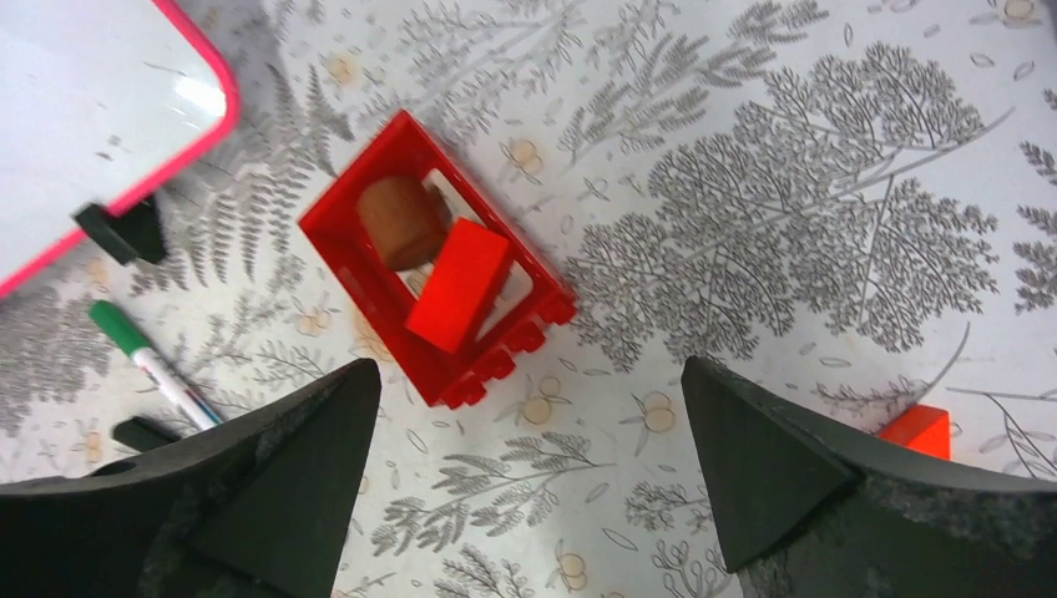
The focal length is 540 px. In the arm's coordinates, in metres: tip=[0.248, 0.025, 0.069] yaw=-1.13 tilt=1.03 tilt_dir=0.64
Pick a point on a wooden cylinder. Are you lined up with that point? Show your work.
Wooden cylinder: at (401, 208)
Spot straight below the gripper: (585, 370)
Gap right in the picture ~ -0.065 m
Gap up in the picture ~ 0.062 m
Picture right, in the arm's axes = (cos(yaw), sin(yaw)) = (cos(-1.13), sin(-1.13)) = (0.427, -0.904)
Picture up, in the arm's axes = (-sin(yaw), cos(yaw)) = (0.904, 0.427)
Move = gap right * picture right + gap up * picture up = -0.065 * (0.427, -0.904) + 0.062 * (0.904, 0.427) = (0.028, 0.085) m
Goal = tip + move = (0.248, 0.025) + (0.028, 0.085) = (0.276, 0.110) m
Distance to move = sqrt(0.028**2 + 0.085**2) = 0.089 m
Lined up (within 0.02 m)? 0.089 >= 0.02, so no
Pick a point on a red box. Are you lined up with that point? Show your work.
Red box: at (449, 376)
Spot straight below the gripper: (585, 370)
Gap right in the picture ~ -0.050 m
Gap up in the picture ~ -0.002 m
Picture right, in the arm's axes = (cos(yaw), sin(yaw)) = (cos(-1.13), sin(-1.13)) = (0.427, -0.904)
Picture up, in the arm's axes = (-sin(yaw), cos(yaw)) = (0.904, 0.427)
Move = gap right * picture right + gap up * picture up = -0.050 * (0.427, -0.904) + (-0.002) * (0.904, 0.427) = (-0.023, 0.044) m
Goal = tip + move = (0.248, 0.025) + (-0.023, 0.044) = (0.225, 0.069) m
Distance to move = sqrt((-0.023)**2 + 0.044**2) = 0.050 m
Lined up (within 0.02 m)? 0.050 >= 0.02, so no
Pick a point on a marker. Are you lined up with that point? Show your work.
Marker: at (107, 317)
Spot straight below the gripper: (585, 370)
Gap right in the picture ~ -0.252 m
Gap up in the picture ~ 0.028 m
Picture right, in the arm's axes = (cos(yaw), sin(yaw)) = (cos(-1.13), sin(-1.13)) = (0.427, -0.904)
Picture up, in the arm's axes = (-sin(yaw), cos(yaw)) = (0.904, 0.427)
Move = gap right * picture right + gap up * picture up = -0.252 * (0.427, -0.904) + 0.028 * (0.904, 0.427) = (-0.082, 0.240) m
Goal = tip + move = (0.248, 0.025) + (-0.082, 0.240) = (0.166, 0.265) m
Distance to move = sqrt((-0.082)**2 + 0.240**2) = 0.254 m
Lined up (within 0.02 m)? 0.254 >= 0.02, so no
